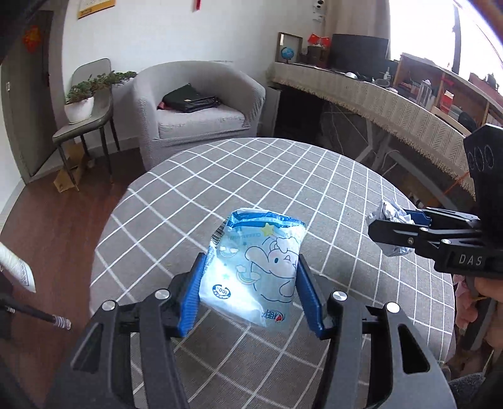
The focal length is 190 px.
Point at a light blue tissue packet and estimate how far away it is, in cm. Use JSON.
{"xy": [250, 267], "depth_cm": 10.8}
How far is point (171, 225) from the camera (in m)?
0.187
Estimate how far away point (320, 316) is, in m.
0.067
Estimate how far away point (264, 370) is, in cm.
10.0
